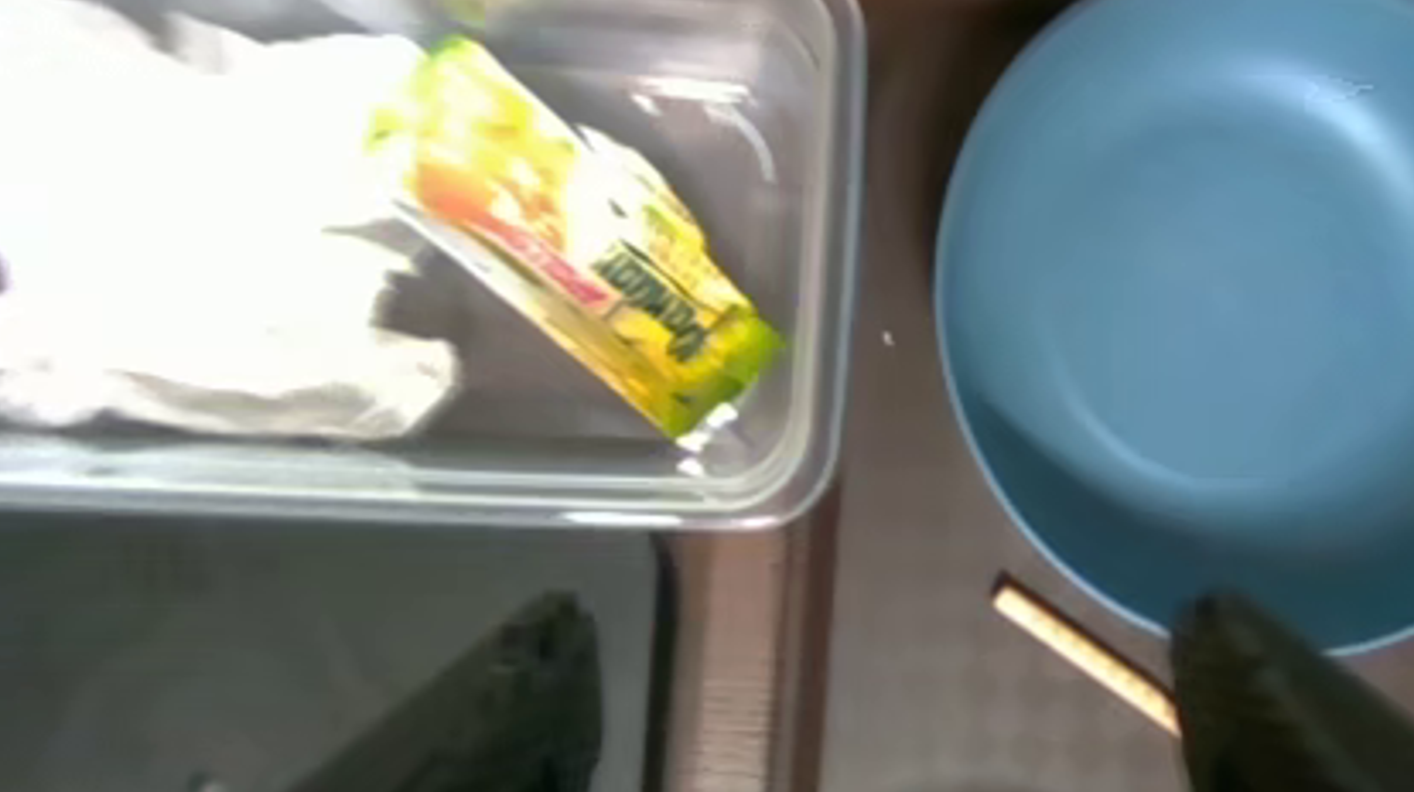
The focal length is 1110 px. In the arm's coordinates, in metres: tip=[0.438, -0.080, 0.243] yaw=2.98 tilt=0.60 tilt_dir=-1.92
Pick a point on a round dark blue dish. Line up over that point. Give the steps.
Round dark blue dish: at (1282, 274)
Where the gripper would land: (784, 496)
Error right in the picture ≈ 0.166 m
Error up in the picture ≈ 0.063 m
Picture right, in the arm's axes = (cos(yaw), sin(yaw)) = (cos(2.98), sin(2.98)) = (-0.987, 0.161)
Picture up, in the arm's axes = (-sin(yaw), cos(yaw)) = (-0.161, -0.987)
Move = error right · picture right + error up · picture up = 0.166 · (-0.987, 0.161) + 0.063 · (-0.161, -0.987) = (-0.174, -0.035) m
New position = tip + move = (0.438, -0.080) + (-0.174, -0.035) = (0.264, -0.115) m
Distance to move = √((-0.174)² + (-0.035)²) = 0.177 m
Lined up before moving (within 0.02 m)? 0.177 ≥ 0.02, so no
